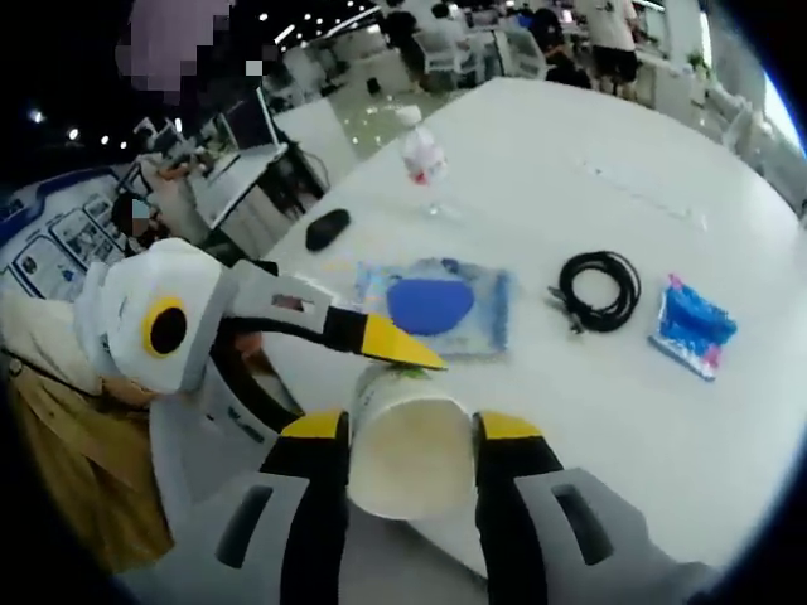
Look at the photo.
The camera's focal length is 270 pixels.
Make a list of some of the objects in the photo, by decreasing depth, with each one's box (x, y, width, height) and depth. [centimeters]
- computer monitor: [226, 88, 53, 62]; 48.8 cm
- black computer mouse: [305, 209, 46, 43]; 45.1 cm
- clear plastic bottle: [396, 106, 52, 111]; 32.9 cm
- blue wet wipes pack: [356, 258, 156, 99]; 30.3 cm
- coiled black cable: [550, 251, 92, 82]; 23.3 cm

